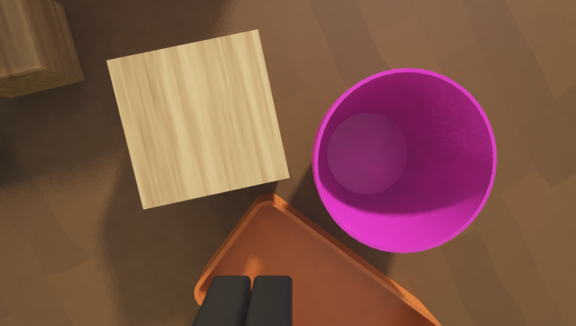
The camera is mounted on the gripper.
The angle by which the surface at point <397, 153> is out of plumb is 90 deg.
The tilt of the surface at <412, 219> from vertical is 11 deg.
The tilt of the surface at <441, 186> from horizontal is 79 deg.
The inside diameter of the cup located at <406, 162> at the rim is 5.3 centimeters.
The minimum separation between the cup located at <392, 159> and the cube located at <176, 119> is 0.7 centimeters.
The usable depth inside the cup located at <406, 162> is 4.7 centimeters.
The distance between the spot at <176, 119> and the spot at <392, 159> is 9.1 centimeters.
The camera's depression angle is 85 deg.
